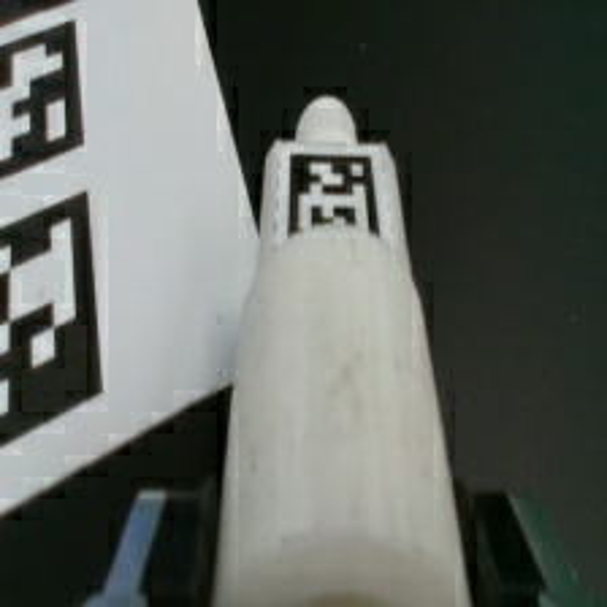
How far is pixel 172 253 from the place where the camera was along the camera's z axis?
13.7 cm

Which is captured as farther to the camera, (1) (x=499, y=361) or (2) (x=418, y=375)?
(1) (x=499, y=361)

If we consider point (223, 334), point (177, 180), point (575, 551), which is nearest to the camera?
point (575, 551)

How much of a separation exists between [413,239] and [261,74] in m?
0.07

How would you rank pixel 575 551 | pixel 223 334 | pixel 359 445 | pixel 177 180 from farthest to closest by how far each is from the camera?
pixel 177 180
pixel 223 334
pixel 575 551
pixel 359 445

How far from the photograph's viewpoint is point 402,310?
3.04 inches

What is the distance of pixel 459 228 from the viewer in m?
0.14

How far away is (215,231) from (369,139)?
0.197ft

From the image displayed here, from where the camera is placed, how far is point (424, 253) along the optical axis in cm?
13.9

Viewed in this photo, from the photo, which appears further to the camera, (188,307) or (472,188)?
(472,188)

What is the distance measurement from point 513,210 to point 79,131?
15.5cm

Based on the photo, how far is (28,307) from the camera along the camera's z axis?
0.13 metres

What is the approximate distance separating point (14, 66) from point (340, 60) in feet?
0.43

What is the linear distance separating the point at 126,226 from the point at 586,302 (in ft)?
0.48

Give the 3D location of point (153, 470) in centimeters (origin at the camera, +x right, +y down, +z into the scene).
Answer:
(-4.0, 2.5, 11.0)

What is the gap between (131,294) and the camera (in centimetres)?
13.1

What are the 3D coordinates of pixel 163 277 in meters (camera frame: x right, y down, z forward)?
(-0.045, -0.004, 0.133)

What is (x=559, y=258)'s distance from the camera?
0.455ft

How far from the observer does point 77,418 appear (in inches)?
4.52

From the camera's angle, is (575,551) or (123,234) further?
(123,234)

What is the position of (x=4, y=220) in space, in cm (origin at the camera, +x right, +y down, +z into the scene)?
(-9.9, -1.4, 14.0)

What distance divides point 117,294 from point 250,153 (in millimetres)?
53

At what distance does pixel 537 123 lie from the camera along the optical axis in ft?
0.54
